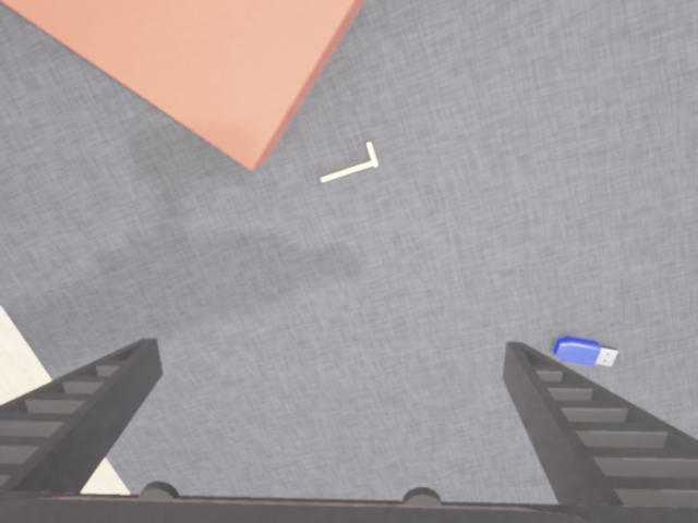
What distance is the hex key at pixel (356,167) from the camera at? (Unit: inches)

10.5 in.

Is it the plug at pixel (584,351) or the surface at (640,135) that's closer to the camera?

The surface at (640,135).

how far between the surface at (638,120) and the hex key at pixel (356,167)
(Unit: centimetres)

15.7 cm.

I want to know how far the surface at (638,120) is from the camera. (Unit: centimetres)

25.0 cm.

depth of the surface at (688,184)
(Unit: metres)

0.261 m.

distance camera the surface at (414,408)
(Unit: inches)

13.1 in.

